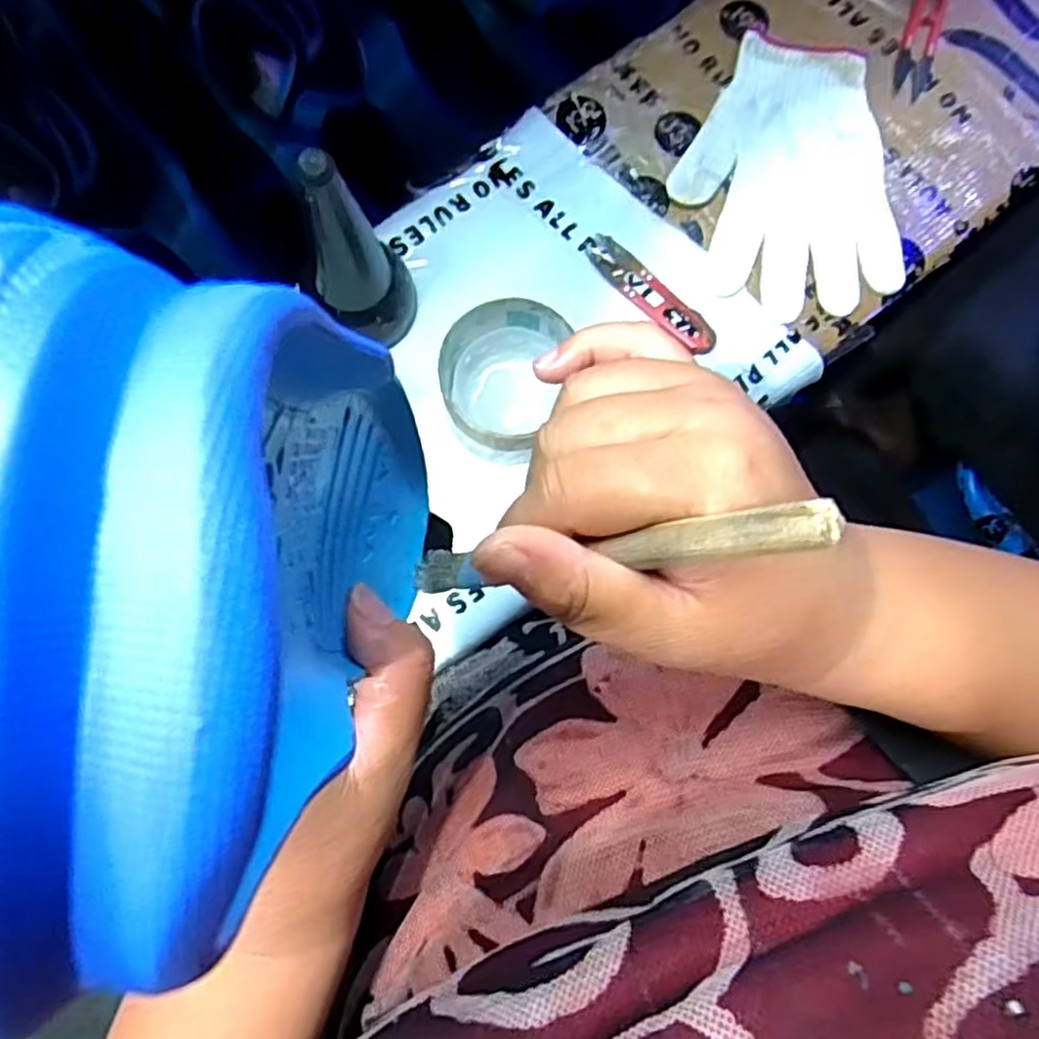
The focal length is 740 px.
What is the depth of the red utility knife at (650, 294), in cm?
47.5
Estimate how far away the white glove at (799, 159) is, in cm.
48.9
